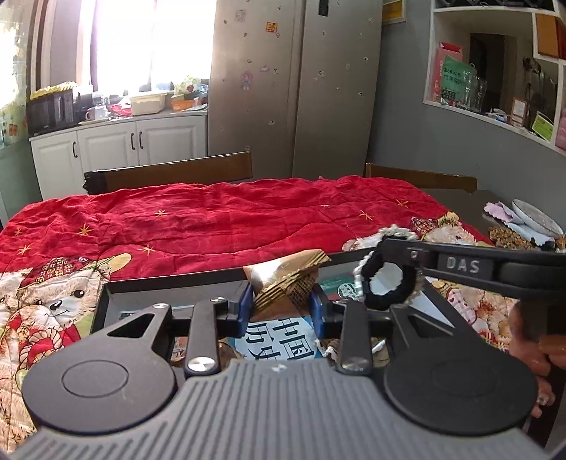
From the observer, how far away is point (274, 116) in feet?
4.14

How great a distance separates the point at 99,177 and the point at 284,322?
1.999 feet

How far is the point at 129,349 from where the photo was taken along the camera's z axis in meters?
0.06

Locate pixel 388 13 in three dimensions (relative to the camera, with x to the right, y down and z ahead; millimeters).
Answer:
(647, -1260, 1091)

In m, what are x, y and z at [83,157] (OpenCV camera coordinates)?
(-1.316, -0.449, 1.361)

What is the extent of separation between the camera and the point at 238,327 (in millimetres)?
103

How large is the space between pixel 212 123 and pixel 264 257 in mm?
1077

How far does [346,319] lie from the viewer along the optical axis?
3.41 inches

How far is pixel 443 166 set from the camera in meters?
1.02

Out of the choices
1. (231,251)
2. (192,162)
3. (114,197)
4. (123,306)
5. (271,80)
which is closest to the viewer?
(123,306)

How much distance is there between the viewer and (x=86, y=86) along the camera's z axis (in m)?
1.36

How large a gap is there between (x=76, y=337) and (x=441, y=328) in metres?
0.29

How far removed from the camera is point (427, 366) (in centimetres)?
5.4

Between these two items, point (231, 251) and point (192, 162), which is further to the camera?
point (192, 162)

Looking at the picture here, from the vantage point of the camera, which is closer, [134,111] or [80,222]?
[80,222]

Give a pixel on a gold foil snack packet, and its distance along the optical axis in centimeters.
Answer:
(287, 280), 13.7 centimeters

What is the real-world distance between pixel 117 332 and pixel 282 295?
0.275 ft

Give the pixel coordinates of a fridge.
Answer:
[294,88]

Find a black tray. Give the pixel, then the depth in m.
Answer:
(170, 283), 0.230 m

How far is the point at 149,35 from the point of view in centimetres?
145.7
